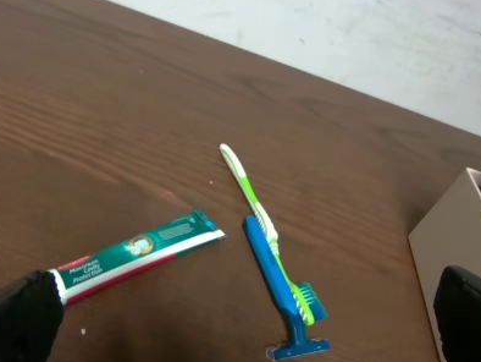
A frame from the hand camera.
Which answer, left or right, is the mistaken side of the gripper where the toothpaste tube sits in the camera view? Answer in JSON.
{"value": "right"}
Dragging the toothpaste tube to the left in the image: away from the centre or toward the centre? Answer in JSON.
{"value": "away from the centre"}
